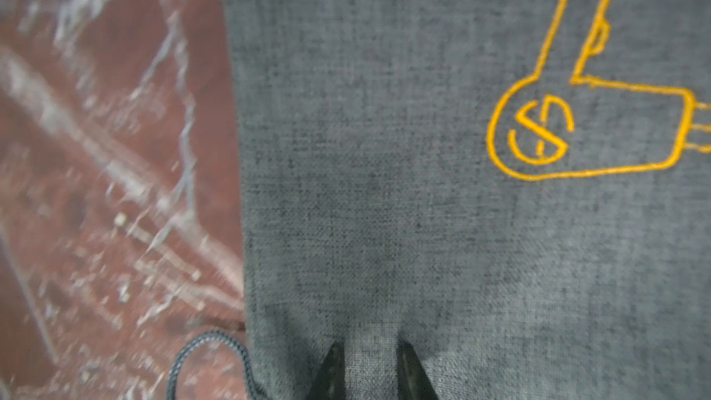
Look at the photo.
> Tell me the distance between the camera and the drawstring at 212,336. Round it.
4 inches
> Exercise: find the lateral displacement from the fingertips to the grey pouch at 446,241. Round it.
1 inch right
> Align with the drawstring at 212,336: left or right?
left
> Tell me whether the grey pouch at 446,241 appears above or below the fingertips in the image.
above
